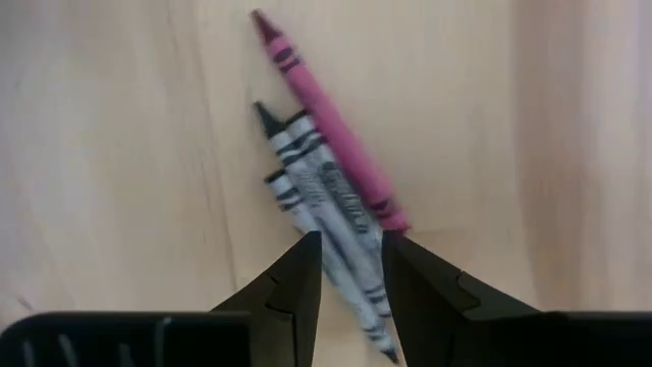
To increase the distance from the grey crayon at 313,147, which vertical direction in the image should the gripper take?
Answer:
down
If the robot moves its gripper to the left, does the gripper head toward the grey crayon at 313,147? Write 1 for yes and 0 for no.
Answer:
1
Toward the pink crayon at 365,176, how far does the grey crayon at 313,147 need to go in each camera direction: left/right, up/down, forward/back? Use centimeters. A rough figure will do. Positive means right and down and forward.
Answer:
[2, 1, 0]
